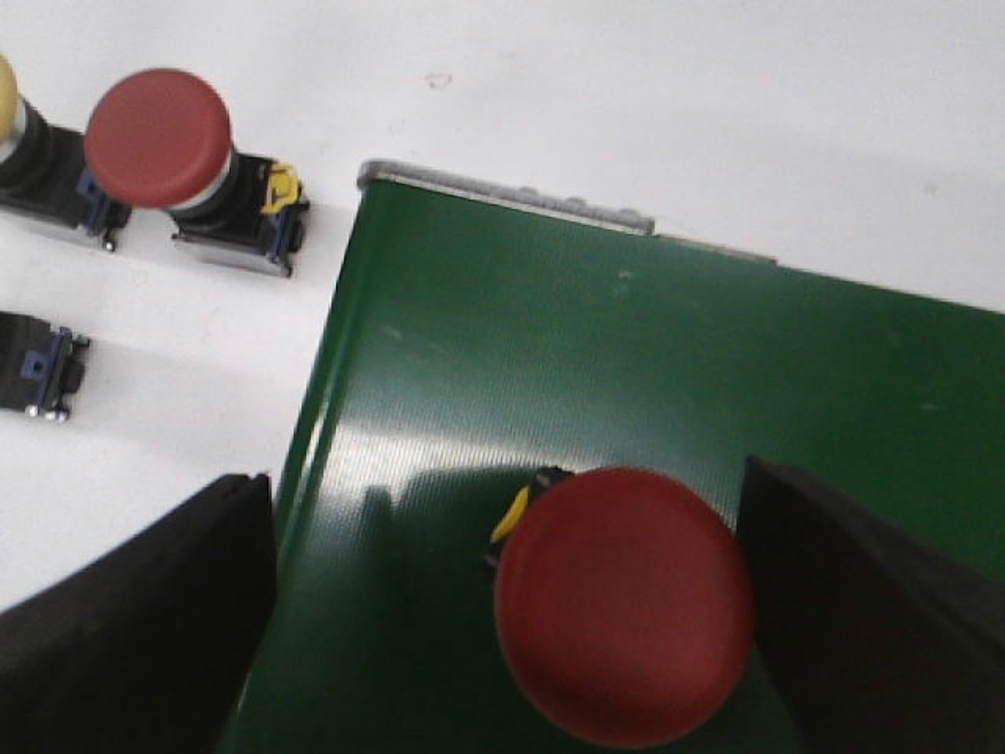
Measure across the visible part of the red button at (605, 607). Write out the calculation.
Real span ≈ 3.5 cm
Opposite edges: (495, 607), (752, 607)
Span in the image = 752 - 495 = 257 px
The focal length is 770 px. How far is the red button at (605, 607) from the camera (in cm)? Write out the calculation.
Distance from the camera = focal length * real span / span in the image = 770 * 3.5 / 257 = 10.5 cm
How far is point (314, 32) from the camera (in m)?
0.29
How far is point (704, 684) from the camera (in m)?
0.10
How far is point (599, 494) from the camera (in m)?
0.11
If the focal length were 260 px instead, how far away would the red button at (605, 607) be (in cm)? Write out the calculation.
Distance from the camera = focal length * real span / span in the image = 260 * 3.5 / 257 = 3.5 cm
